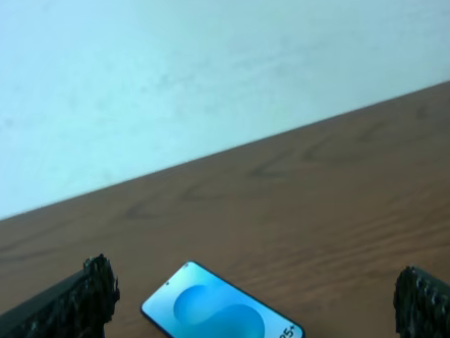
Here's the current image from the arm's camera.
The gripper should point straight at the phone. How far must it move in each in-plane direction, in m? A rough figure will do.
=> 0.04 m to the left and 0.20 m down
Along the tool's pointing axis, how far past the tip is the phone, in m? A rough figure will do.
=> 0.15 m
